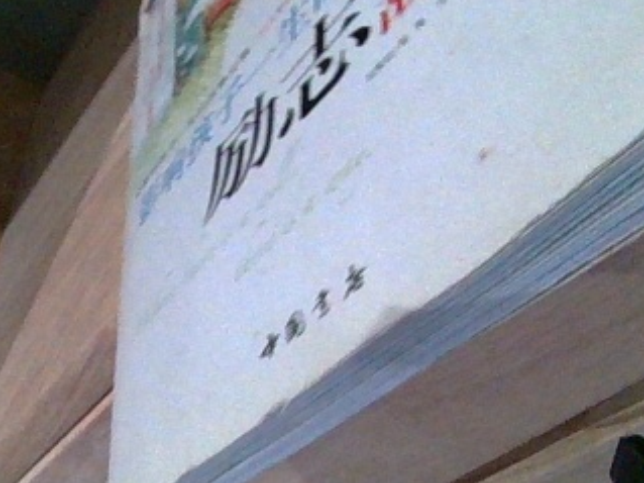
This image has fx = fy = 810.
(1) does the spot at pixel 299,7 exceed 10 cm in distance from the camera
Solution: yes
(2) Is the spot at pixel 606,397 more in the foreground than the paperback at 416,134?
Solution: no
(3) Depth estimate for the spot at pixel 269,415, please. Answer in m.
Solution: 0.127 m.
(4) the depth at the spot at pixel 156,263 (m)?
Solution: About 0.187 m.
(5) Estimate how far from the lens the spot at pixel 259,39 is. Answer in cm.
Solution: 18.7 cm.
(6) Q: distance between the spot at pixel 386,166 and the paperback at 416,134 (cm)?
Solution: 0.7 cm or so.
